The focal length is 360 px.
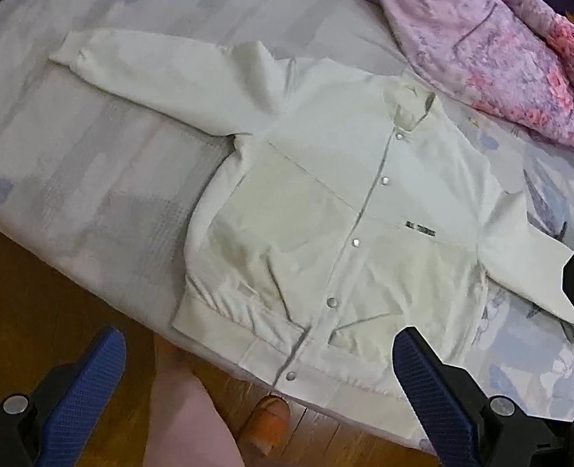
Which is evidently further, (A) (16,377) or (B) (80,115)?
(A) (16,377)

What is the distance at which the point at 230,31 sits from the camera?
0.677m

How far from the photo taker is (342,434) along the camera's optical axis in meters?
0.990

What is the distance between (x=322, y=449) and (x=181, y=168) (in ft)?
2.949

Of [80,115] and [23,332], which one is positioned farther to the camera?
[23,332]

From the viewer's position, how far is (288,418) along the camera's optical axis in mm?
948

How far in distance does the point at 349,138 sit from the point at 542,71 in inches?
23.67

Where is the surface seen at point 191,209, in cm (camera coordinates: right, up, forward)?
(-14.7, 3.7, 54.9)

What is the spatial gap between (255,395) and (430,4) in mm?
1146

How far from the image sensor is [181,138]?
0.583m

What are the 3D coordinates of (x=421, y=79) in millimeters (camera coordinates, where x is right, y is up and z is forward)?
(326, 362, 769)

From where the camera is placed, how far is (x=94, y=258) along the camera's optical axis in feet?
1.617

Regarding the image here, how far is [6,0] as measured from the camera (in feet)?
1.857

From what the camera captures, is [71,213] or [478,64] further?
[478,64]

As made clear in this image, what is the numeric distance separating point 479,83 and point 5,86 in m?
1.044

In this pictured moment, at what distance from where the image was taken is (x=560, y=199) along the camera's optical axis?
0.777 meters

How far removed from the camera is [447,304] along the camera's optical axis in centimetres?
60.5

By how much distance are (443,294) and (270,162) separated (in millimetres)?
385

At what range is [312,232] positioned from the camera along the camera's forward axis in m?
0.580

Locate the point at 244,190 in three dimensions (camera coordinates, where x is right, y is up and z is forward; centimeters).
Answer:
(-6.6, 6.8, 57.2)

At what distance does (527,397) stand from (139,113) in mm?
957
